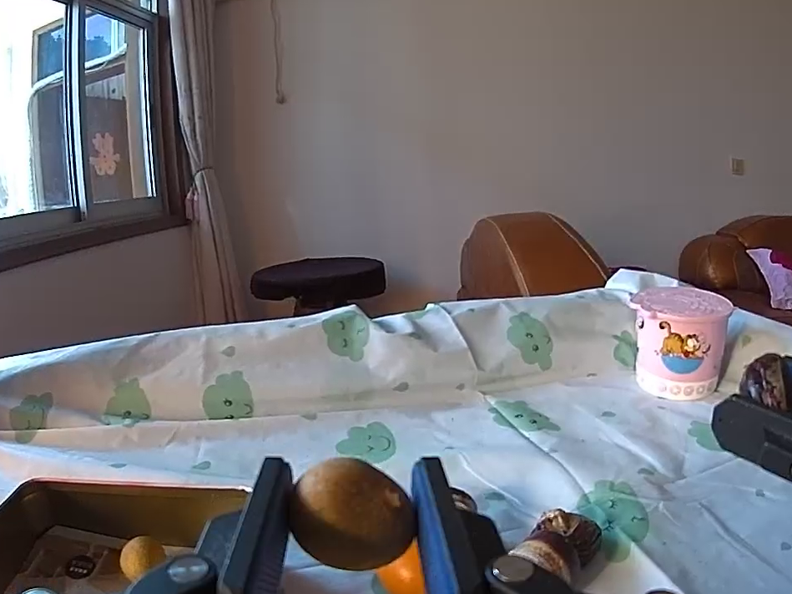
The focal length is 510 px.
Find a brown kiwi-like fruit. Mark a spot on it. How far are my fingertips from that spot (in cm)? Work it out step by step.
Where the fingertips would meet: at (349, 476), depth ~ 13.1 cm
Brown kiwi-like fruit: at (353, 520), depth ~ 10.0 cm
Ahead = object depth - fingertip depth = 10.0 - 13.1 = -3.1 cm
Right of the fingertips ~ 0.1 cm
Down from the fingertips ~ 0.1 cm
Total distance = sqrt(ahead**2 + right**2 + down**2) = sqrt((-3.1)**2 + 0.1**2 + 0.1**2) = 3.1 cm
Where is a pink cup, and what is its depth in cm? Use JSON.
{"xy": [682, 324], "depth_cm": 36.4}
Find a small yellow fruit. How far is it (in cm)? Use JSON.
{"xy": [144, 554], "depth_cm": 22.3}
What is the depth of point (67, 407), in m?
0.407
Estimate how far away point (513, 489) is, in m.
0.295
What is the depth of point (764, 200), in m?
2.067
